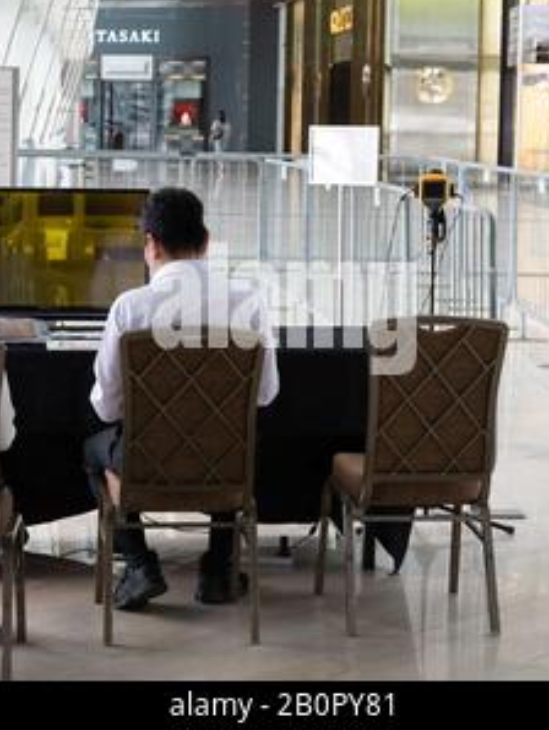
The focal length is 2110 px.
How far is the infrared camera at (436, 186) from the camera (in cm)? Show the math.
Edge pixels: (424, 172), (445, 205)
Real size ≈ 17.1 cm
Apparent size = sqrt((445 - 424)^2 + (205 - 172)^2) = 39 px
Depth = focal length * real size / apparent size = 2110 * 17.1 / 39 = 925.2 cm
